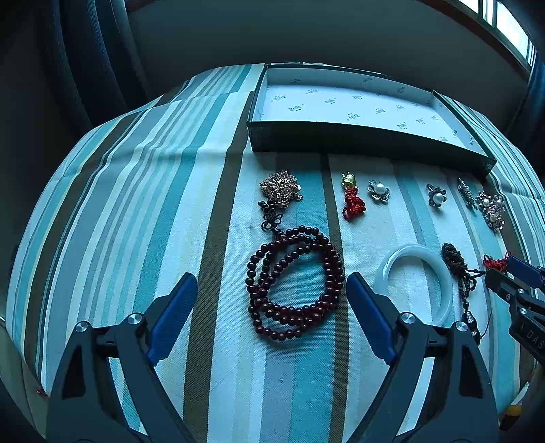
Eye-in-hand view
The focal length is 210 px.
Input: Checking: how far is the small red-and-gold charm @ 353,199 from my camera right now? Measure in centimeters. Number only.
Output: 15.3
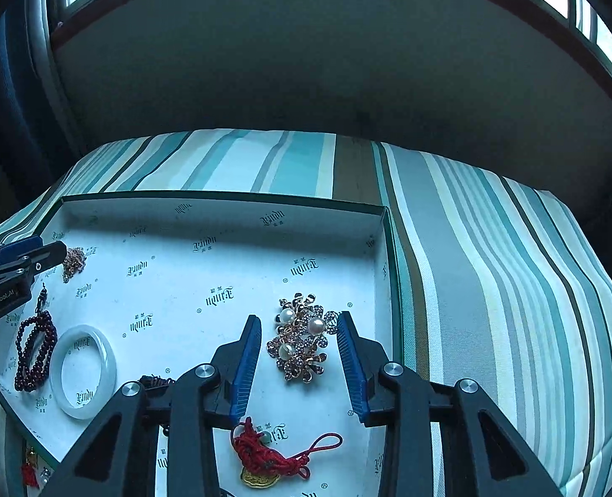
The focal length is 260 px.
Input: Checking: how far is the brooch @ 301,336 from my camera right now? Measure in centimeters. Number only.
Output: 12.8
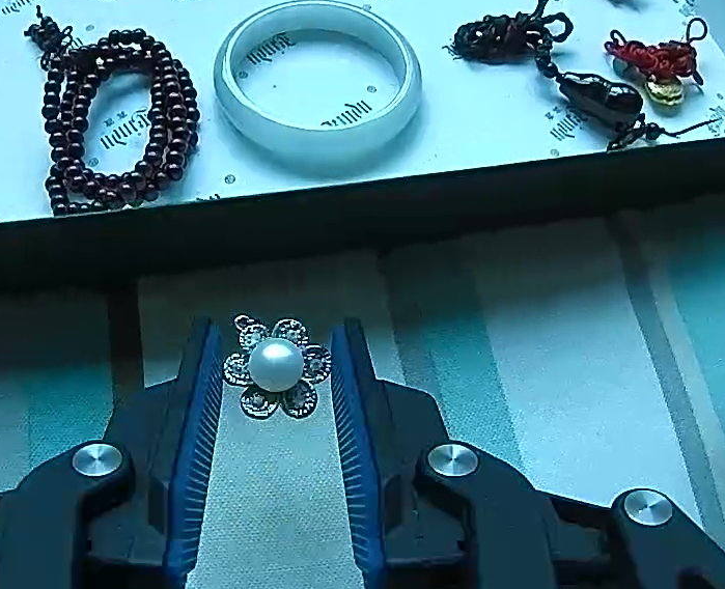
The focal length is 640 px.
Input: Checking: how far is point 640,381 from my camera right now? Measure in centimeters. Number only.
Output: 17.5
